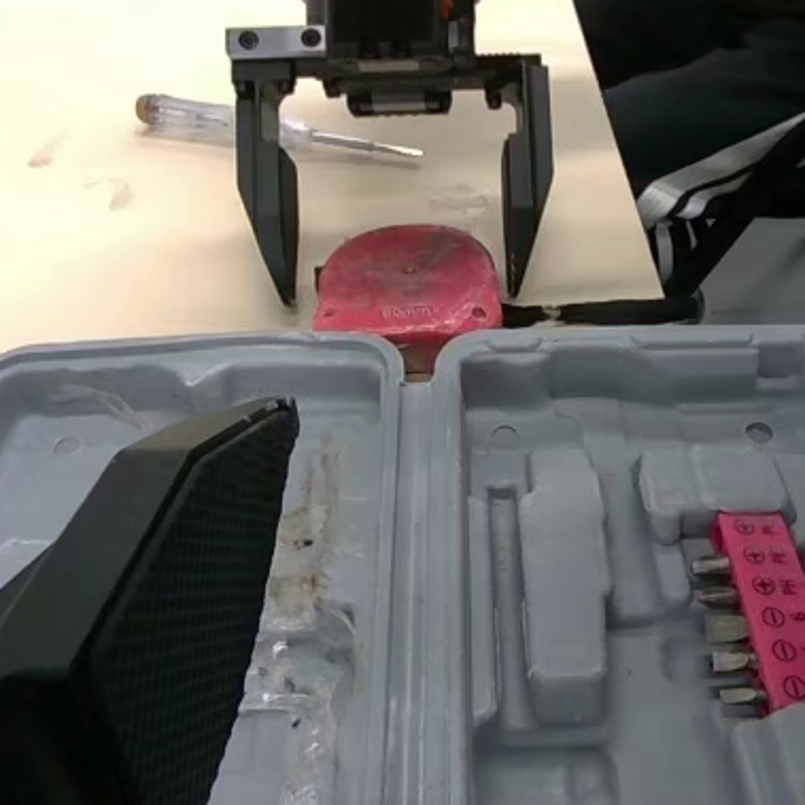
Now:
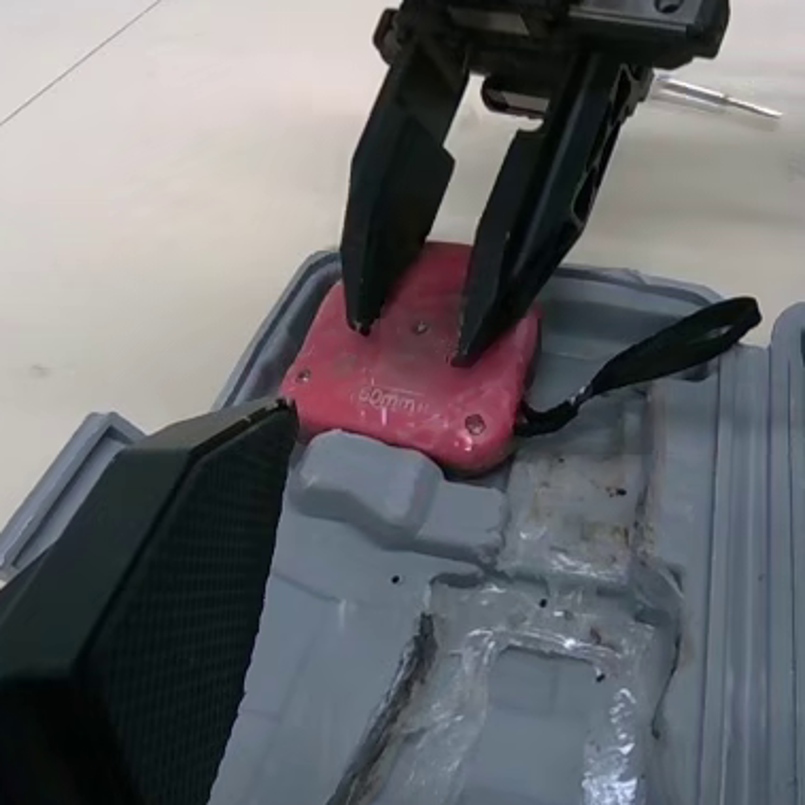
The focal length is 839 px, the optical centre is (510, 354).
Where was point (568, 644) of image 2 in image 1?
[264, 699]
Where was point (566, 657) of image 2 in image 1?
[262, 712]
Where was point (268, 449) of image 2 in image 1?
on the gripper
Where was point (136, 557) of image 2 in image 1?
on the gripper
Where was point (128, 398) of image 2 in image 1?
out of view
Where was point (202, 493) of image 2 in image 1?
on the gripper
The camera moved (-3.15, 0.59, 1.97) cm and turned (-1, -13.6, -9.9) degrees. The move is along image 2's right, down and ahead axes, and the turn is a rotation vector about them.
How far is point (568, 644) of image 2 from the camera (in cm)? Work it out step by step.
Match in image 1: (264, 699)
Lens distortion: small
With the camera's turn undone = (264, 699) rotated by (1, 13.6, 9.9) degrees = (419, 638)
Parallax in x = 419 - 568 = -149 px
Pixels from centre = 419 - 510 = -91 px
Depth = (focal length * move right - pixels from centre * move ahead) / parallax = (839 * (-3.15) - (-91) * 1.97) / (-149) = (-2642.85 - (-179.27)) / (-149) = -2463.58 / (-149) = 16.5 cm
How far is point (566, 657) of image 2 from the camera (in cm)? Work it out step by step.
Match in image 1: (262, 712)
Lens distortion: small
With the camera's turn undone = (262, 712) rotated by (1, 13.6, 9.9) degrees = (415, 650)
Parallax in x = 415 - 566 = -151 px
Pixels from centre = 415 - 510 = -95 px
Depth = (focal length * move right - pixels from centre * move ahead) / parallax = (839 * (-3.15) - (-95) * 1.97) / (-151) = (-2642.85 - (-187.15)) / (-151) = -2455.7 / (-151) = 16.3 cm
